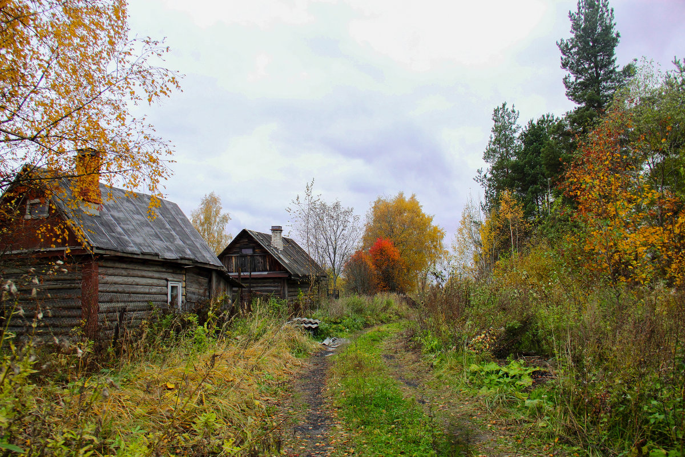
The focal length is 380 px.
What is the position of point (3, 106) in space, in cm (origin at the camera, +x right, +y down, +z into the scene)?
(-501, -180, 557)

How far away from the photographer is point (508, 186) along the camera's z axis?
27375mm

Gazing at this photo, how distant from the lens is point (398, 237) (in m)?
35.0

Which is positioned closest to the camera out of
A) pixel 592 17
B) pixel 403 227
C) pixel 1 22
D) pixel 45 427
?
pixel 45 427

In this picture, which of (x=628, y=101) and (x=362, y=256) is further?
(x=362, y=256)

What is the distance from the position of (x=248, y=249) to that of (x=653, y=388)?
2083 centimetres

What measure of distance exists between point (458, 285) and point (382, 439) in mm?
5227

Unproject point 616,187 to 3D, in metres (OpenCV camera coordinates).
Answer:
(6.48, -0.96, 8.93)

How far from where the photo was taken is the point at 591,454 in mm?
3691

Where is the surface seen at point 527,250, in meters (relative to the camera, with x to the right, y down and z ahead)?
(8.08, 0.96, 16.53)

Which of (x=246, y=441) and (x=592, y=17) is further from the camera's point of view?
(x=592, y=17)

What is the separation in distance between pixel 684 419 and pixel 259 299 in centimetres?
1216

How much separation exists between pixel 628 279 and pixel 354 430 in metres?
6.40

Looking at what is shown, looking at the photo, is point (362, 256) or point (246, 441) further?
point (362, 256)

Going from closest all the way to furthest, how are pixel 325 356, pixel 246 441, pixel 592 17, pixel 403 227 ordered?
pixel 246 441, pixel 325 356, pixel 592 17, pixel 403 227

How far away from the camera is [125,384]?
529cm

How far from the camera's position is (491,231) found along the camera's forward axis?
2344 centimetres

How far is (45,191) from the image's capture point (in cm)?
664

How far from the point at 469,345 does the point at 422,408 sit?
2450 millimetres

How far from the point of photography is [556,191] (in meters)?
23.1

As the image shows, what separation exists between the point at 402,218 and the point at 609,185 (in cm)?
2605

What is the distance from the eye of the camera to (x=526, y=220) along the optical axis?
2484 cm

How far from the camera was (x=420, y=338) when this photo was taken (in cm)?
989
